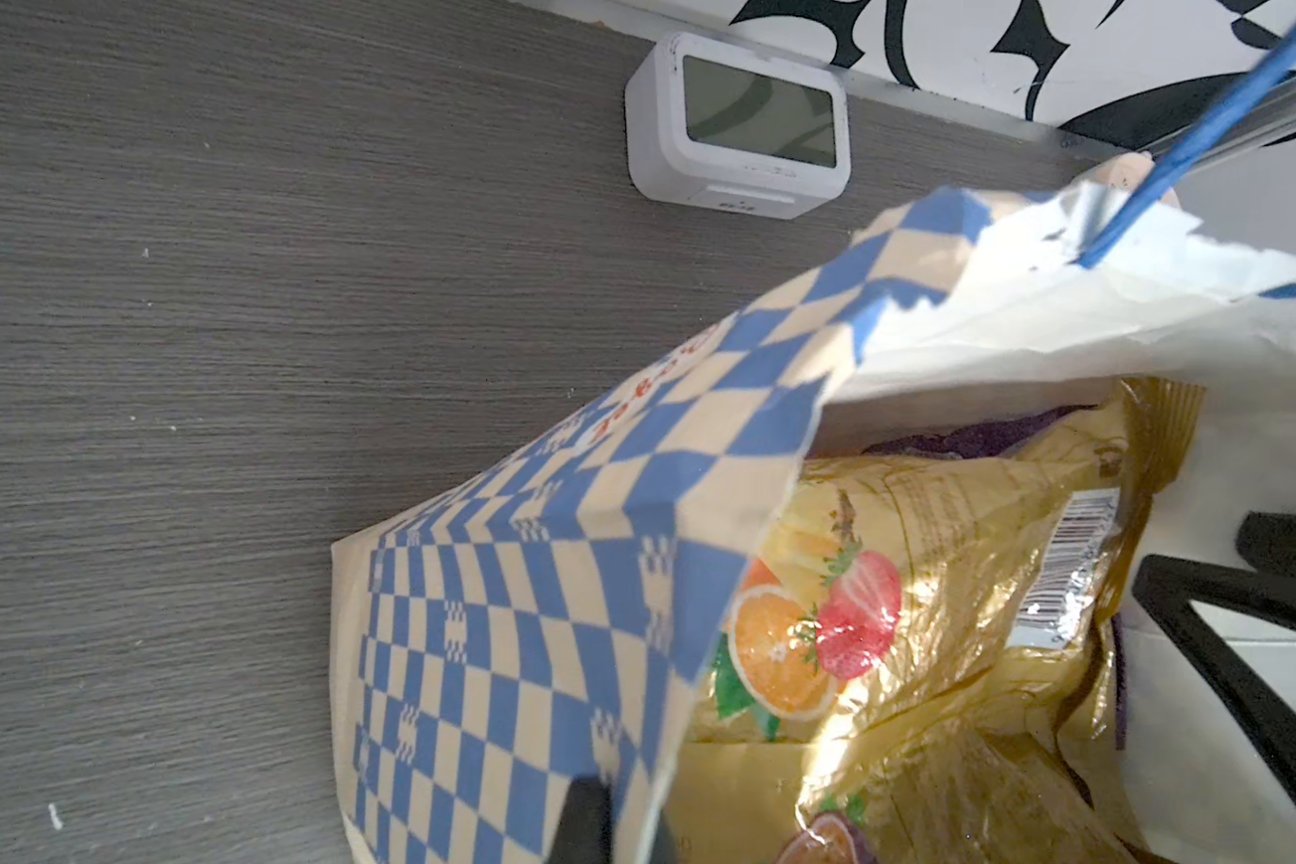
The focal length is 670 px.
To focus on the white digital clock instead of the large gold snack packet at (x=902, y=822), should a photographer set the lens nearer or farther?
Farther
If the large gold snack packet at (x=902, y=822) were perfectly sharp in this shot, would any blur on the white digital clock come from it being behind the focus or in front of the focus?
Behind the focus
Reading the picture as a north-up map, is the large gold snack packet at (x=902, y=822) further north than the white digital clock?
No
